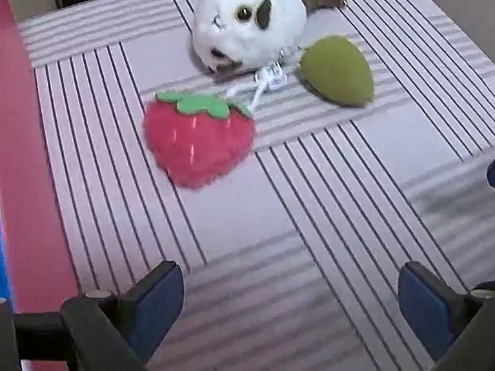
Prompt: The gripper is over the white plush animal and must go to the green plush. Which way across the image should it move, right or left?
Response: right

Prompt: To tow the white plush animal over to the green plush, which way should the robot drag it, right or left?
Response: right

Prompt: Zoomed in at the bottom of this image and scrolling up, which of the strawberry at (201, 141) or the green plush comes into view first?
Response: the strawberry

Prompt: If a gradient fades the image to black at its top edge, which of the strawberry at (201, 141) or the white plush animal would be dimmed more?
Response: the white plush animal

